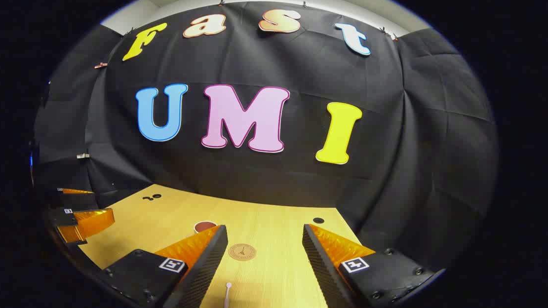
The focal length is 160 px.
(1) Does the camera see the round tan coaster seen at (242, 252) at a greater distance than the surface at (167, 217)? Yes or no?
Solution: No.
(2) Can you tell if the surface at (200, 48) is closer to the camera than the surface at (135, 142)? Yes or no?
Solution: Yes.
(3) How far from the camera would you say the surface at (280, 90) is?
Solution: 60.8 cm.
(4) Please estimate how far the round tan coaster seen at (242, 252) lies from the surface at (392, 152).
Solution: 85.3 cm.
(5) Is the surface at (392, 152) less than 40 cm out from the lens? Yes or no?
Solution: No.
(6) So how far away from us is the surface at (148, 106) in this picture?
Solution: 57.2 cm.
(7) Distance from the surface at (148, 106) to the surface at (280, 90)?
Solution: 64.3 cm.
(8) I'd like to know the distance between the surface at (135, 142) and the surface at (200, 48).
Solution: 67.6 cm.
